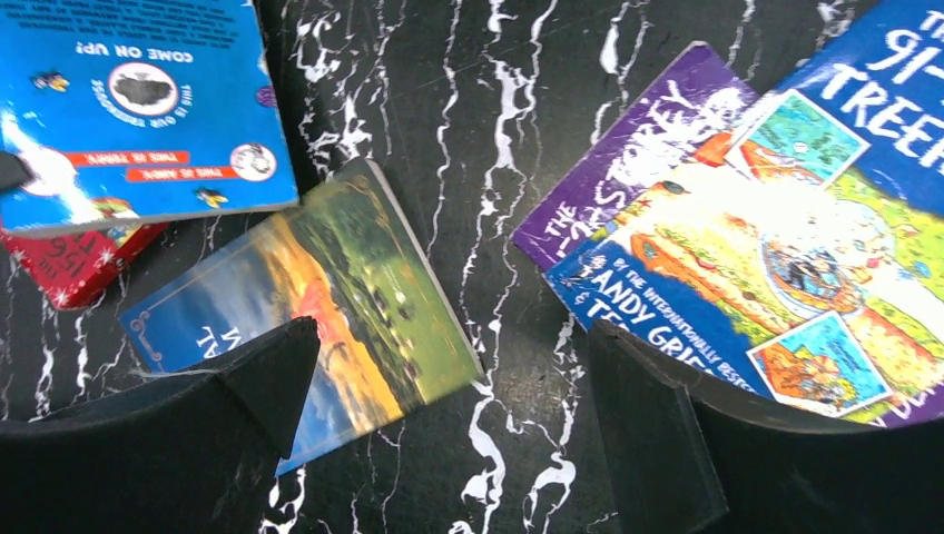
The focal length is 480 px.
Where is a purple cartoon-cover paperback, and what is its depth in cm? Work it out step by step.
Position in the image: (696, 97)
Endpoints: (529, 255), (728, 66)
Apparent span = sqrt((728 - 529)^2 + (255 - 66)^2) = 274 px
True span ≈ 13.0 cm
Depth = focal length * true span / apparent span = 480 * 13.0 / 274 = 22.8 cm
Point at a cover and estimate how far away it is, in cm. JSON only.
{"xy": [328, 264], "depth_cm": 29.5}
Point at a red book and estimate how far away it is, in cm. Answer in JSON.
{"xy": [74, 264], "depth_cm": 33.0}
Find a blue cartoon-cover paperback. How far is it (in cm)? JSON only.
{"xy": [765, 266], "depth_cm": 20.5}
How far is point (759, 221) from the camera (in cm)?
20.6
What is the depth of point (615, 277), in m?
0.222
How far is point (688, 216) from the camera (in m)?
0.214
